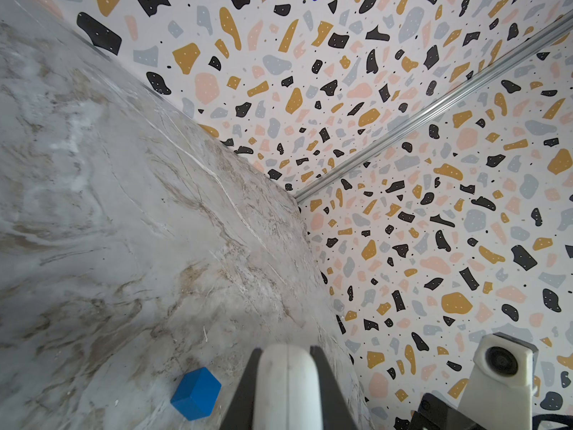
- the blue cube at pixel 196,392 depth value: 0.222m
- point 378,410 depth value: 0.643m
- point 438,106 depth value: 0.741m
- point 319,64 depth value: 0.547m
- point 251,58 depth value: 0.496m
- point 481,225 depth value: 0.652m
